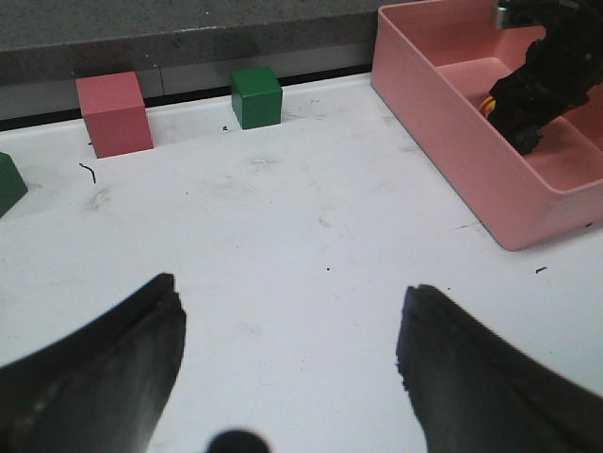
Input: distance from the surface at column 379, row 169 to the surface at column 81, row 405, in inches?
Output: 18.7
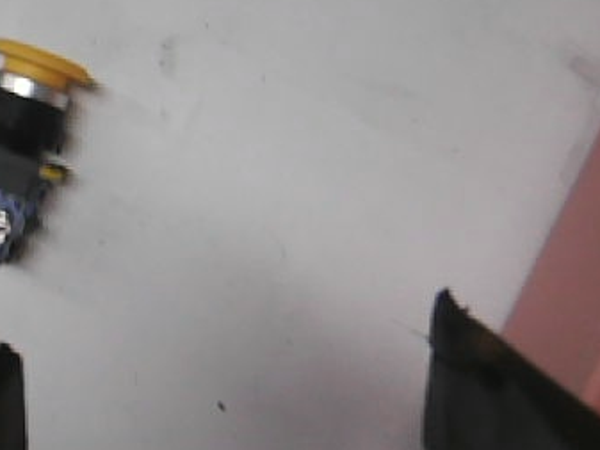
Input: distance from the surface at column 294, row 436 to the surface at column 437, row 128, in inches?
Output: 4.9
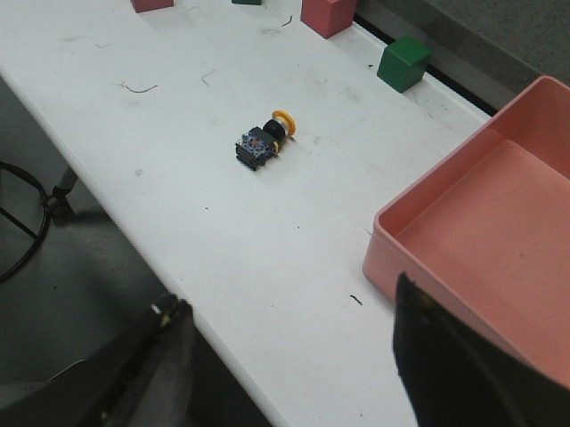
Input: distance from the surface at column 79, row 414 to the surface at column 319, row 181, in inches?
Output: 18.7
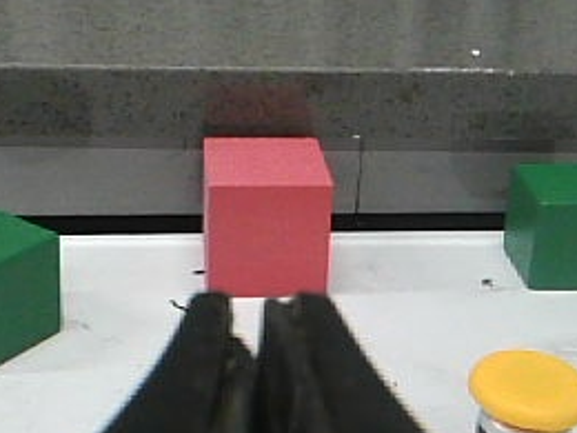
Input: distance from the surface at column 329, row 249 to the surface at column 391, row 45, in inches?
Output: 5.6
